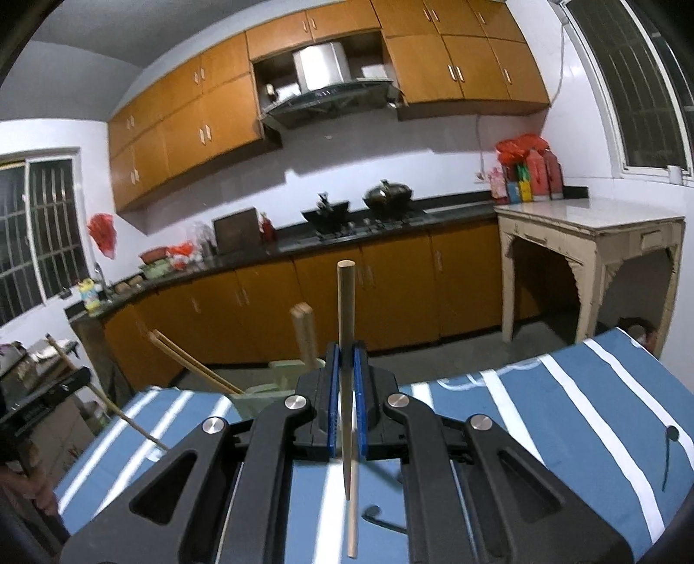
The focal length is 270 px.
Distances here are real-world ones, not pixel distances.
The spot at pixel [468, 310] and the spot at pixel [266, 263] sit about 122 cm from each other.
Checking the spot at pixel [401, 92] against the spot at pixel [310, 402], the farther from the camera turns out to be the spot at pixel [401, 92].
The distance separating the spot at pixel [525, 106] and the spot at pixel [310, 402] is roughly 220 cm.
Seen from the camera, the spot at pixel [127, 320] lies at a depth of 132 cm.
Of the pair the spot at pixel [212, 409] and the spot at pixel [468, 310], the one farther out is the spot at pixel [468, 310].
